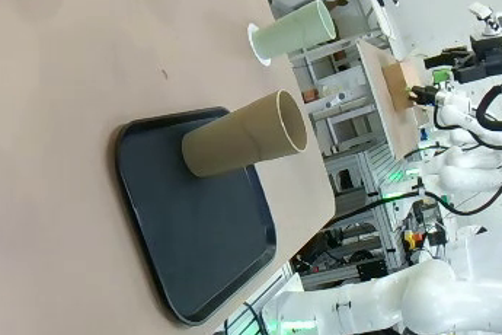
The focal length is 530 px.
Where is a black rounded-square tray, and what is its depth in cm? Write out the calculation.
Location: (207, 233)
Edge pixels: (165, 116), (229, 294)
Size in pixels = sqrt((229 - 165)^2 + (294 - 116)^2) = 189 px
Real size: about 26.4 cm
Distance = focal length * real size / size in pixels = 530 * 26.4 / 189 = 74.0 cm
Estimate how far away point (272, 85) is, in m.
1.076
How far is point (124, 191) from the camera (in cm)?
60.4
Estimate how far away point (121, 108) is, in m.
0.632
